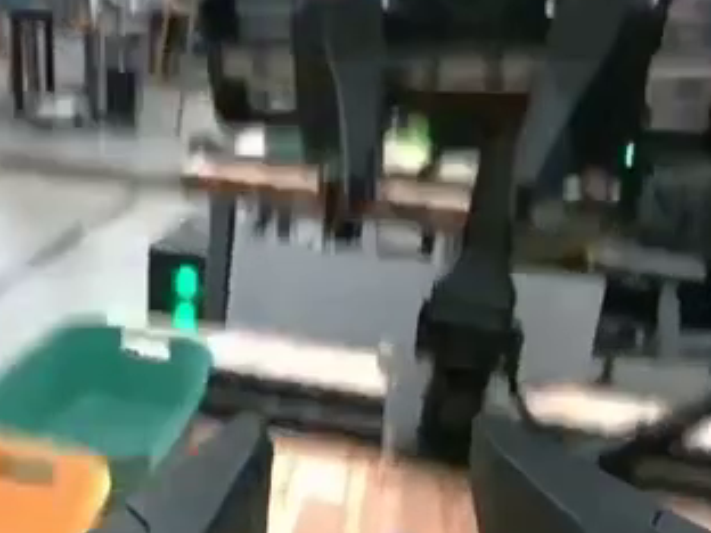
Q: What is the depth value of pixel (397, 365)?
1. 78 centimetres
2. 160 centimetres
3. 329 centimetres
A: 1.
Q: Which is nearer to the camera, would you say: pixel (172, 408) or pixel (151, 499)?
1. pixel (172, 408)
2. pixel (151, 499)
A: 2.
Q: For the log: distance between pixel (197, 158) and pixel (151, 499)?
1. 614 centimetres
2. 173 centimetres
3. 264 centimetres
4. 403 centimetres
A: 2.
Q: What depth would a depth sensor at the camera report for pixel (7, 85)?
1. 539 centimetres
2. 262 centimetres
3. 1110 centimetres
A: 1.
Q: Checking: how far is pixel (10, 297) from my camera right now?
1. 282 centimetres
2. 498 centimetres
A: 1.
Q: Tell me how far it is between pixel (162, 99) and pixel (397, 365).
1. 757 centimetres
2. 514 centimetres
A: 2.
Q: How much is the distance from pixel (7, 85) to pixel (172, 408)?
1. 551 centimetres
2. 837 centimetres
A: 1.
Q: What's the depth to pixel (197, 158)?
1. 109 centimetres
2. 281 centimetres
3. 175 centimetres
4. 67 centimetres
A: 3.
